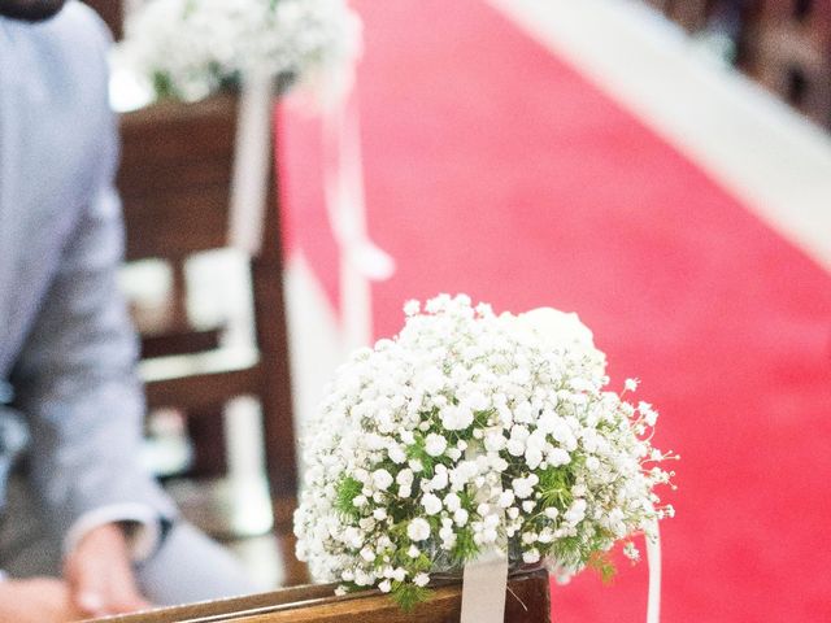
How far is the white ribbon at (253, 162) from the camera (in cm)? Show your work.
Endpoints: (259, 70), (243, 254)
True span ≈ 22.0 cm
Span in the image = √((259 - 243)² + (254 - 70)²) = 185 px
Focal length ≈ 2470 px
Depth = focal length × true span / span in the image = 2470 × 22.0 / 185 = 293.7 cm
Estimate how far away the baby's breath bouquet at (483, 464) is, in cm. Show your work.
Endpoints: (301, 474), (673, 474)
True span ≈ 25.2 cm
Span in the image = 673 - 301 = 372 px
Depth = focal length × true span / span in the image = 2470 × 25.2 / 372 = 167.3 cm
